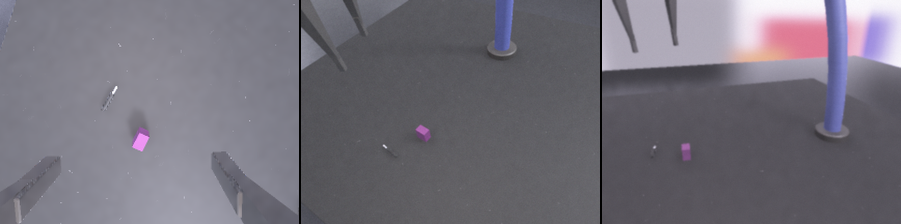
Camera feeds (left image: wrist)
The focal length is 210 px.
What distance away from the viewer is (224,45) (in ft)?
1.080

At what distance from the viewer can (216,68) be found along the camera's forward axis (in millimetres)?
339

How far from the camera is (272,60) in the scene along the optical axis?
34.0cm

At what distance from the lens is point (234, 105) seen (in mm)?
360

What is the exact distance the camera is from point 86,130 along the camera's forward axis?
0.361 m

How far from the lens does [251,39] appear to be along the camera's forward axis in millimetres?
328
